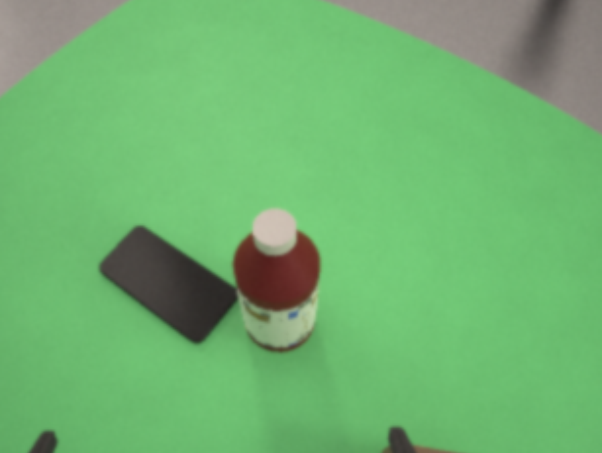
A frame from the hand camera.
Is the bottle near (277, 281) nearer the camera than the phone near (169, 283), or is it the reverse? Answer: bottle
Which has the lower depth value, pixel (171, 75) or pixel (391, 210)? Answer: pixel (391, 210)
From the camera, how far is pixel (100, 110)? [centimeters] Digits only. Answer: 64.3
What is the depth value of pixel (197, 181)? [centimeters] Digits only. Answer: 57.7
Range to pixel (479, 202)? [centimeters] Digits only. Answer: 56.6
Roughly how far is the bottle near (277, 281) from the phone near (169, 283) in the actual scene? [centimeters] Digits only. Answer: 17.5
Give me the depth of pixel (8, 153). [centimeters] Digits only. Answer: 60.5
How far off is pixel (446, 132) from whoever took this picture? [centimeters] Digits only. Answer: 62.5
